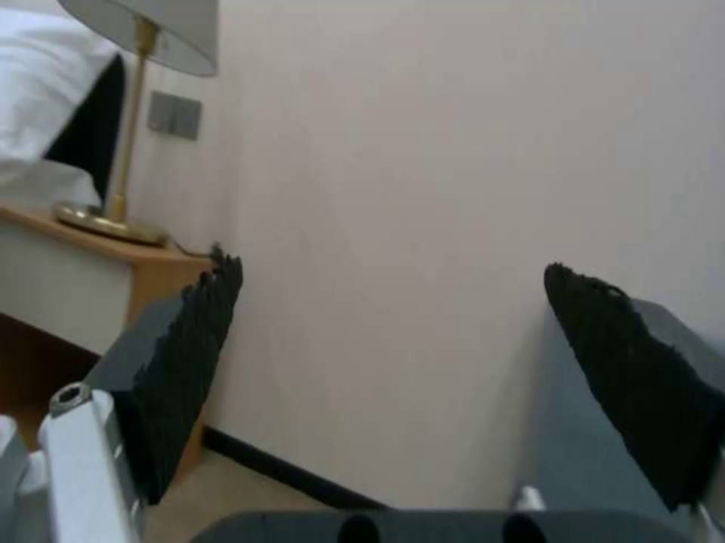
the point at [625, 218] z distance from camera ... 0.901m
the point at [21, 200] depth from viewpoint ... 0.899m
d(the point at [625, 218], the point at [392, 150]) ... 0.599m
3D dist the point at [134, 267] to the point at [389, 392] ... 0.648m
